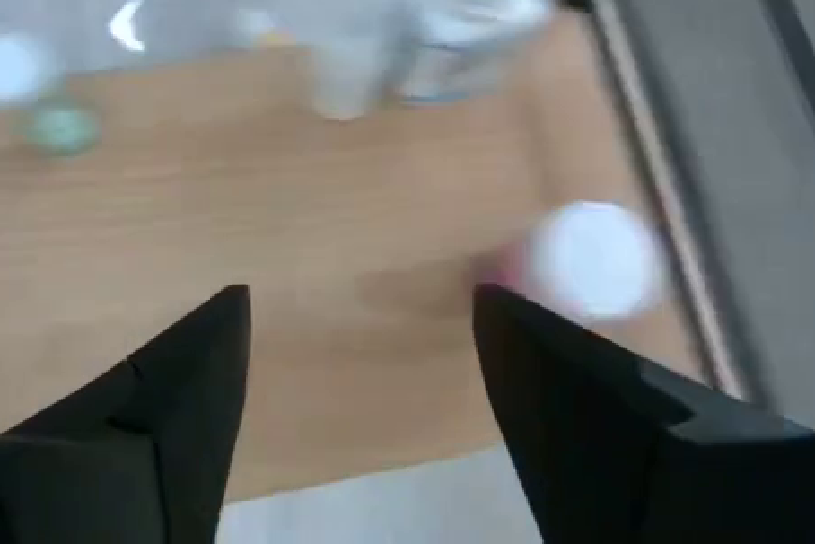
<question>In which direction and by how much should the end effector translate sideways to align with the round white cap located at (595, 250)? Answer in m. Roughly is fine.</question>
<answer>0.07 meters right.</answer>
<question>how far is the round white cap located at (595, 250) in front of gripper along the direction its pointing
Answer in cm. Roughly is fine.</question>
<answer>Around 6 centimeters.</answer>
